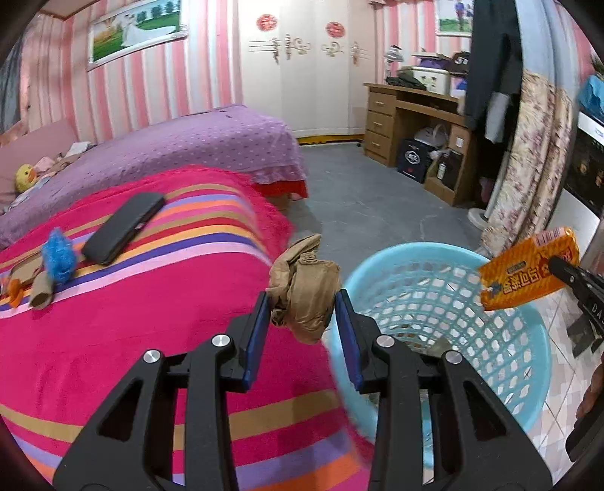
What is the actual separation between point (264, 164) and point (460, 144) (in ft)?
4.068

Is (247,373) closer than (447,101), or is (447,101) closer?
(247,373)

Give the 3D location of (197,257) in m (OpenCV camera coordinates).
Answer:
(-0.109, 0.018, 0.228)

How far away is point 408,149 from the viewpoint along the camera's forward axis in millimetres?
1676

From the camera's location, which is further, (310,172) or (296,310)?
(310,172)

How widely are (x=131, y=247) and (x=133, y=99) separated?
291.4cm

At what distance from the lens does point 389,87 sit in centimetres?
151.2

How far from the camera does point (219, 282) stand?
0.677 feet

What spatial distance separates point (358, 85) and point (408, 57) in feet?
2.460

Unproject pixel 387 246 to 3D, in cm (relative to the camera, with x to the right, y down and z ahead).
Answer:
(40.3, 3.0, 104.8)

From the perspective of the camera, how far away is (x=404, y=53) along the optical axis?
60.43 inches

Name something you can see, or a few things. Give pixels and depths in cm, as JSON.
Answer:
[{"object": "brown wad", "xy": [306, 291], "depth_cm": 10.9}, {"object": "bed", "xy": [132, 321], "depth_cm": 16.1}]

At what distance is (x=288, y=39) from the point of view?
66.39 inches

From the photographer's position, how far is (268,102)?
2040 millimetres

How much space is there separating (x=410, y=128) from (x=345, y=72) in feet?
3.524

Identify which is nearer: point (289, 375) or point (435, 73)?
point (289, 375)

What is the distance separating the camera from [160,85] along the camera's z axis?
6.248ft

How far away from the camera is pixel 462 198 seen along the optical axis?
135.4 cm
